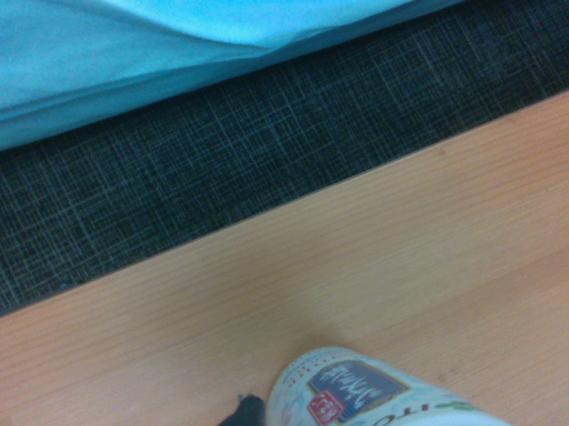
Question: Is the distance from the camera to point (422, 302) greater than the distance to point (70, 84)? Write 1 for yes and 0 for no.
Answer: 0

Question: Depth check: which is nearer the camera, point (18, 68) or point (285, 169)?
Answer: point (18, 68)

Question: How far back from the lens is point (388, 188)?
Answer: 26.6 cm

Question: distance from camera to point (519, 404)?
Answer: 25.7 cm

